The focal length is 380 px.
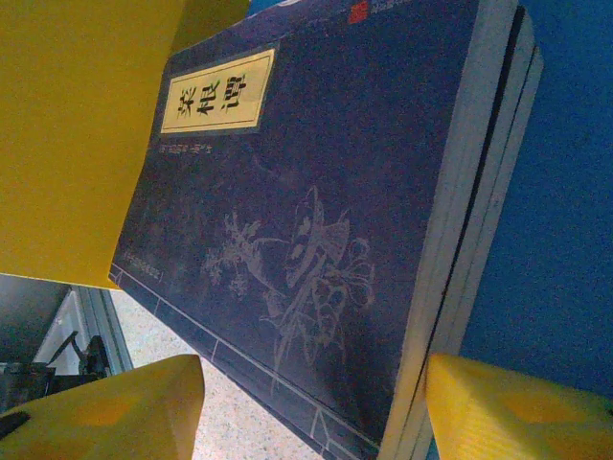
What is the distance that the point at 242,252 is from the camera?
127 mm

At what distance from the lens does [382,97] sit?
0.10 metres

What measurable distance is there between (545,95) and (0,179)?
219 mm

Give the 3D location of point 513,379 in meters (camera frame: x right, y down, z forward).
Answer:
(0.041, 0.029, 0.074)

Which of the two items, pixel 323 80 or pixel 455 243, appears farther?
pixel 323 80

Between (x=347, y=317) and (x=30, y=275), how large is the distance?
0.18 meters

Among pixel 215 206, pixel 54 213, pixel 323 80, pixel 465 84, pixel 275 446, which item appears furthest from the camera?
pixel 275 446

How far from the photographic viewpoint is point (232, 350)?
0.12m

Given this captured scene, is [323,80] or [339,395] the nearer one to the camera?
[339,395]

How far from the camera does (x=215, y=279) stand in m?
0.14

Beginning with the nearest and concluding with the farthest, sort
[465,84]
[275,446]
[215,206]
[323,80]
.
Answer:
[465,84] → [323,80] → [215,206] → [275,446]

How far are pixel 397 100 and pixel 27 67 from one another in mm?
176

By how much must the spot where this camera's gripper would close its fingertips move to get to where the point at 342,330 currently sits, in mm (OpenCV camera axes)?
(7, -10, 1)

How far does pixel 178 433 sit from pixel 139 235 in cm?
13.3

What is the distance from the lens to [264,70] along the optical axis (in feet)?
0.44

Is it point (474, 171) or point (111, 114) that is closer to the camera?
point (474, 171)

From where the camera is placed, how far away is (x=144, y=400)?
0.222 ft

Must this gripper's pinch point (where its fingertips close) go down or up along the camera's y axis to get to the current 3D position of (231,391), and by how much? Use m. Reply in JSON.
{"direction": "down", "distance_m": 0.123}

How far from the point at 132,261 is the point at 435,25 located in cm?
16.8

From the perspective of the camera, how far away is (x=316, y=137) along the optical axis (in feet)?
0.36

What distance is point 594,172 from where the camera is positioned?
0.297ft

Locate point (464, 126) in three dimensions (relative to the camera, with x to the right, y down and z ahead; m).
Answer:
(0.034, -0.023, 0.081)

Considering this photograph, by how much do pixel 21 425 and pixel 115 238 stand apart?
16.3cm

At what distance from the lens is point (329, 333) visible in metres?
0.10

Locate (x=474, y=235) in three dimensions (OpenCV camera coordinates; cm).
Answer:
(4.2, 0.0, 9.4)

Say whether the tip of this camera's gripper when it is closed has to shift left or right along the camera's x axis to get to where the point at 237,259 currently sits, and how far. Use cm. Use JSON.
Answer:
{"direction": "left", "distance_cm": 2.6}

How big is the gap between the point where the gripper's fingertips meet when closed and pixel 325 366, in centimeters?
0.4
